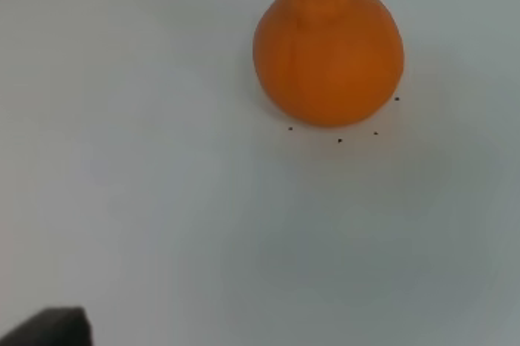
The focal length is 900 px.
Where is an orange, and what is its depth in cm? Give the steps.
Position in the image: (327, 55)
Endpoints: (268, 9), (390, 100)
Span in the image = √((390 - 268)² + (100 - 9)²) = 152 px
Real span ≈ 8.2 cm
Distance = focal length · real span / span in the image = 900 · 8.2 / 152 = 48.6 cm
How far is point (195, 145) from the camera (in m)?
0.502
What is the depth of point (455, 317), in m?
0.432
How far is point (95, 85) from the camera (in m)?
0.531
